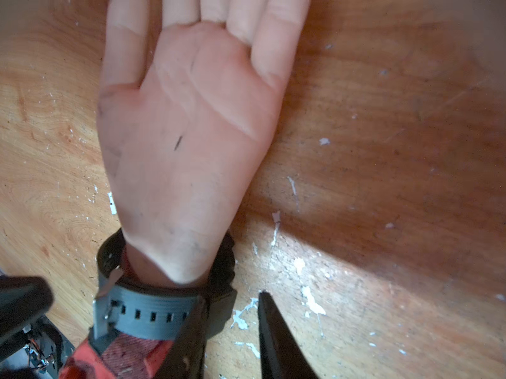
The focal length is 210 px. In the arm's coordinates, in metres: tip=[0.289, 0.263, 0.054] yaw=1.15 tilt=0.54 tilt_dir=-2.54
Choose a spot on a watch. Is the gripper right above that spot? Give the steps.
Watch: pixel (144, 311)
Going straight down, the gripper lands at: (266, 260)
Gap right in the picture ≈ -0.042 m
Gap up in the picture ≈ -0.009 m
Picture right, in the arm's axes = (cos(yaw), sin(yaw)) = (cos(1.15), sin(1.15)) = (0.408, 0.913)
Picture up, in the arm's axes = (-sin(yaw), cos(yaw)) = (-0.913, 0.408)
Move = gap right × picture right + gap up × picture up = -0.042 × (0.408, 0.913) + (-0.009) × (-0.913, 0.408) = (-0.009, -0.042) m
Target = tip + move = (0.289, 0.263) + (-0.009, -0.042) = (0.280, 0.221) m
Distance to move = √((-0.009)² + (-0.042)²) = 0.043 m
Lined up (within 0.02 m)? 0.043 ≥ 0.02, so no
